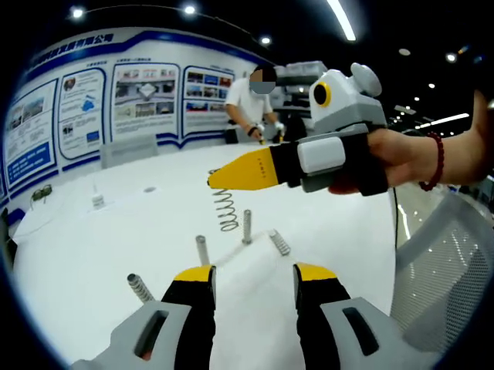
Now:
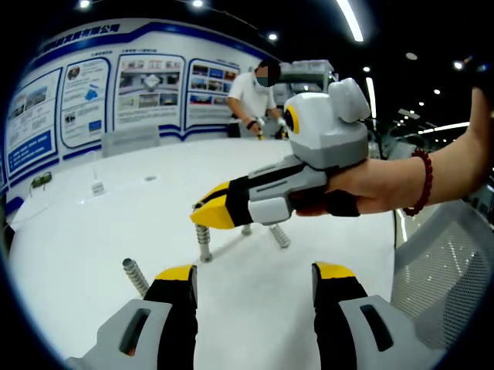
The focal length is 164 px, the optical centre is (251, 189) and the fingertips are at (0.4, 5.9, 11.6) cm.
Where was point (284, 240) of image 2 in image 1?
[284, 248]
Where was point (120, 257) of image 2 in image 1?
[124, 273]
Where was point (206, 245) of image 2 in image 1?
[205, 256]
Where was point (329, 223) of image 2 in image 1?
[330, 225]
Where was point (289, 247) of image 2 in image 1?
[289, 254]
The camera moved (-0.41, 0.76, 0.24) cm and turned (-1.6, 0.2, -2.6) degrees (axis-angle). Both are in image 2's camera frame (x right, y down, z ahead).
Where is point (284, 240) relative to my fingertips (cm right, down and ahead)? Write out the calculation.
In image 1: (284, 248)
Lens distortion: small
Corrected for the turn = (284, 248) rotated by (1.6, -0.2, 2.6) degrees = (281, 244)
Shift in y = 244 − 240 = 4 px, too small to triangulate
Estimated depth ≈ 23.4 cm
Right of the camera ≈ 4.9 cm
Down from the camera ≈ 7.8 cm
Offset = (right, down, depth) − fingertips = (4.9, 7.8, 23.4) − (0.4, 5.9, 11.6) = (4.5, 1.9, 11.8) cm
Between the fingers? no
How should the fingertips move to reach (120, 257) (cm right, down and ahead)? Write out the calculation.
In image 1: (124, 273)
Lens distortion: too large to triangulate
Estimated depth ≈ 16.2 cm
Right of the camera ≈ -18.8 cm
Down from the camera ≈ 9.9 cm
Offset = (right, down, depth) − fingertips = (-18.8, 9.9, 16.2) − (0.4, 5.9, 11.6) = (-19.2, 4.0, 4.6) cm
Between the fingers? no
